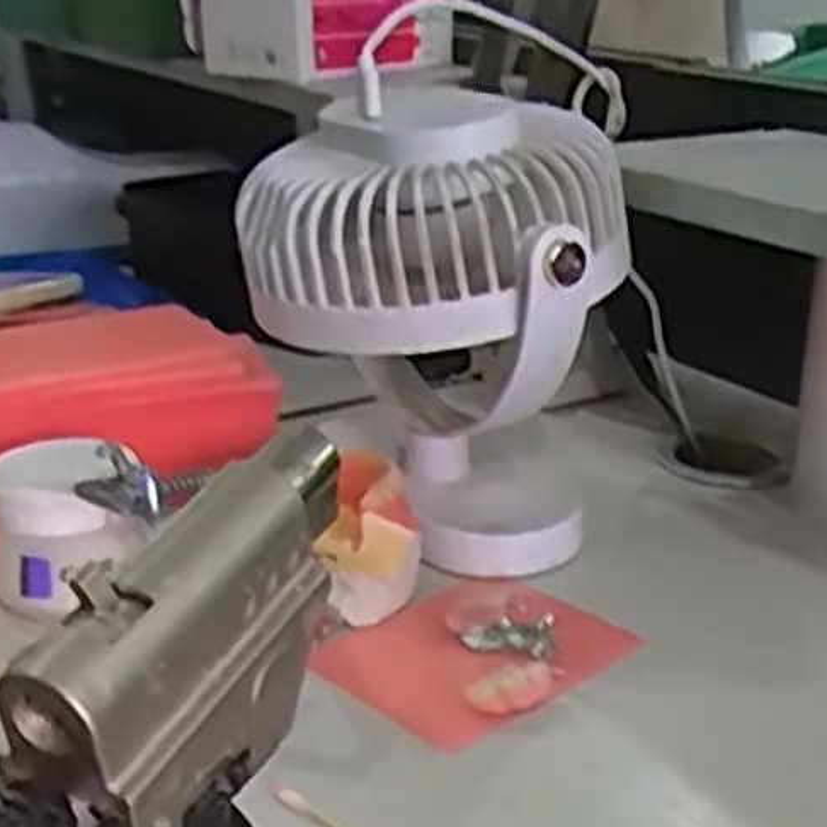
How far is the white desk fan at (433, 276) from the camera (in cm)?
48.5
